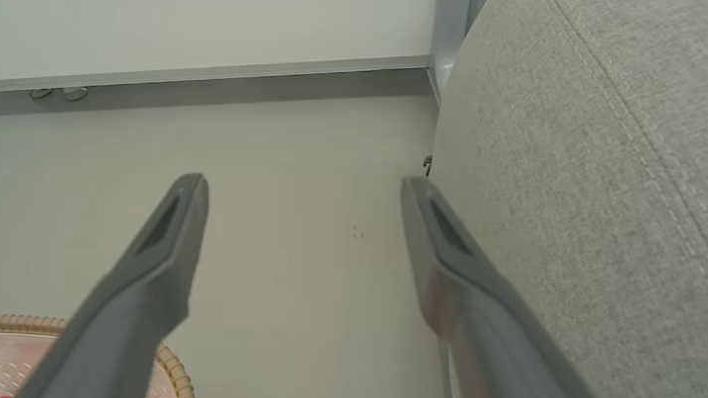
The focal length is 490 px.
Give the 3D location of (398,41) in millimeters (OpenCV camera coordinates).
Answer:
(61, -212, 652)

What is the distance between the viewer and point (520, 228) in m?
0.23

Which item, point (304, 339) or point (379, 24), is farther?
point (379, 24)

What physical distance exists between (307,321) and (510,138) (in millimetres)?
308

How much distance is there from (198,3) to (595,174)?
540 mm

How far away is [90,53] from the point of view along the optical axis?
2.051ft

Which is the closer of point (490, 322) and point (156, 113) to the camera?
point (490, 322)

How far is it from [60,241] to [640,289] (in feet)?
1.93

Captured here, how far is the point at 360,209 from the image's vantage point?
58.6cm

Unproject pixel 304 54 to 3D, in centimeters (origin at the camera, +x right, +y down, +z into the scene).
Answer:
(-6.7, -19.9, 65.5)

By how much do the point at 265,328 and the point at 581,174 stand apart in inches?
14.15

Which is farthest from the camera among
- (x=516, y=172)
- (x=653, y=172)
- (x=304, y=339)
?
(x=304, y=339)

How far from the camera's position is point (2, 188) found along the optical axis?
60.8cm

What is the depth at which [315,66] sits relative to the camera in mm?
670

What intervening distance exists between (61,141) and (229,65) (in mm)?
283

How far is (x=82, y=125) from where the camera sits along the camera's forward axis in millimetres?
696

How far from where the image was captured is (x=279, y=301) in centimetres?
50.5

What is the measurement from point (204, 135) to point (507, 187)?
1.721ft

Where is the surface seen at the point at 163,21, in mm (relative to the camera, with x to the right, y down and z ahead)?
(-252, -236, 600)

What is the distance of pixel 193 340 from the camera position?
18.73 inches

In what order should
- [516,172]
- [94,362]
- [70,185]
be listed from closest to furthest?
[94,362] → [516,172] → [70,185]

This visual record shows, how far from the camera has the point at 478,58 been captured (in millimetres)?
319
